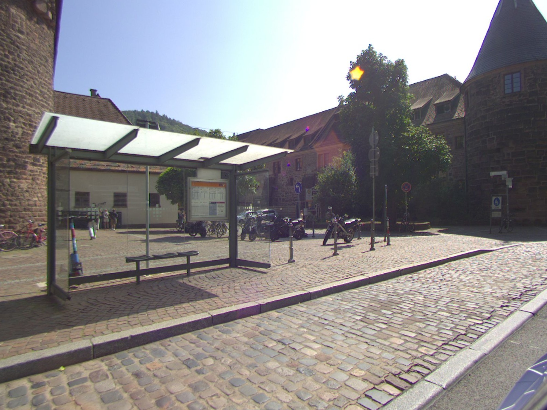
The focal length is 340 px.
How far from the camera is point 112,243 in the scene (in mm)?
14116

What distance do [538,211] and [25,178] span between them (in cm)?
3107

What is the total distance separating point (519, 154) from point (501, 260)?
21.2 m

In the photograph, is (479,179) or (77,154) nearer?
(77,154)

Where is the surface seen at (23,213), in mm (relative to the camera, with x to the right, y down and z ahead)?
(-9735, 307, 12957)

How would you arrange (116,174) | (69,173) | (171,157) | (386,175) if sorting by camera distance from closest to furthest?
(171,157)
(386,175)
(69,173)
(116,174)

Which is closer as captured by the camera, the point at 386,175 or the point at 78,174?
the point at 386,175

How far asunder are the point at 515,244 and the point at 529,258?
385 cm

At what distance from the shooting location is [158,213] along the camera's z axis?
261 inches

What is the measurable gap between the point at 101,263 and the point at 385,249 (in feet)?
25.6

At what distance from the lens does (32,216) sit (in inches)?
515

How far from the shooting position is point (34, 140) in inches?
201

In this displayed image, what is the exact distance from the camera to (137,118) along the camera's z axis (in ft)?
22.7

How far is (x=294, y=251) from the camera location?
992cm

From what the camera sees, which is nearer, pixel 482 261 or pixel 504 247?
pixel 482 261

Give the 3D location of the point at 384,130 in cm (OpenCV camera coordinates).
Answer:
(734, -478, 2254)

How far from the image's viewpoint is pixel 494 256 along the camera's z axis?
9613mm

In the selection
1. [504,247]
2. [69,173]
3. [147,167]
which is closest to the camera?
[147,167]

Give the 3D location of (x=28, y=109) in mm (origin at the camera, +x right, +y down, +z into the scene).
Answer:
(-9879, -3726, 13436)

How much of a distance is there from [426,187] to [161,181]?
71.0ft

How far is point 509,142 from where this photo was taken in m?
25.7

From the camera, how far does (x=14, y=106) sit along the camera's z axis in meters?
12.8

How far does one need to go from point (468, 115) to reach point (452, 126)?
2.36 metres
